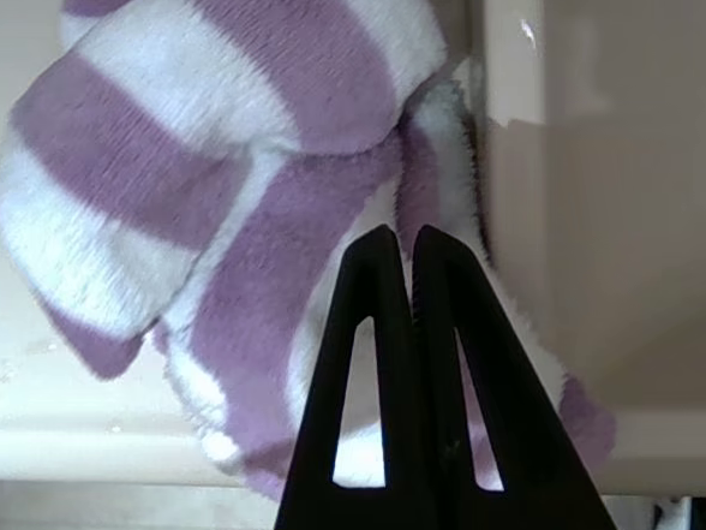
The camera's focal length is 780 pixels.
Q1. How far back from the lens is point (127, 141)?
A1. approximately 179 millimetres

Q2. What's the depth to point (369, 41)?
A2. approximately 195 millimetres

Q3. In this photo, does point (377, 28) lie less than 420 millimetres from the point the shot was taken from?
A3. yep

